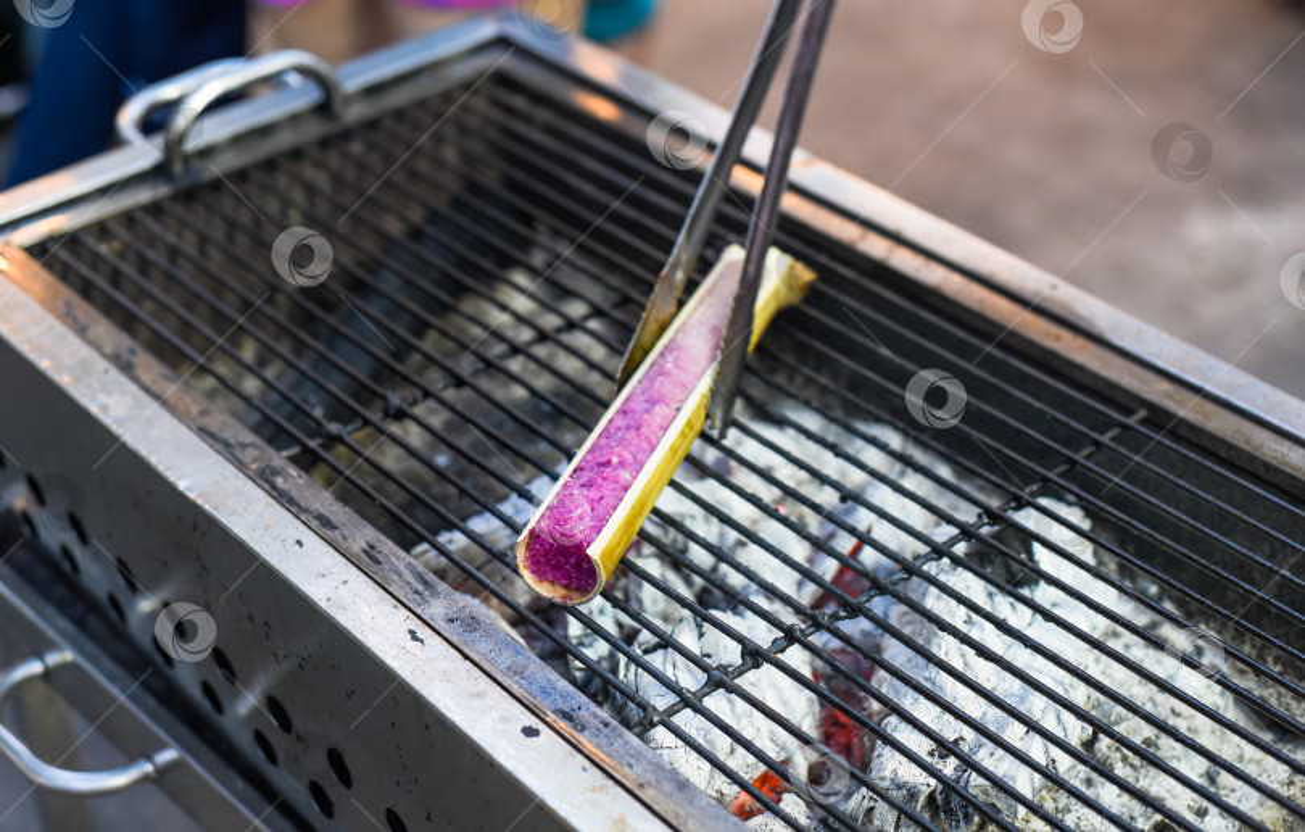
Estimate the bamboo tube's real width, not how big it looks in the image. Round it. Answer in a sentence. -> My estimate is 0.05 meters.
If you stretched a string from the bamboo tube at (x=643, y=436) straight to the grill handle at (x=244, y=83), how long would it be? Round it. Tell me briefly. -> roughly 0.38 meters
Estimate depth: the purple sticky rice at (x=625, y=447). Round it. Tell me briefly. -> Roughly 0.93 meters from the viewpoint.
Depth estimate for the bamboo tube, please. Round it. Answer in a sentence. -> The bamboo tube sits about 0.94 meters away.
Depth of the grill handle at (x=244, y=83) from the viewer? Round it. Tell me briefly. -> About 1.12 meters.
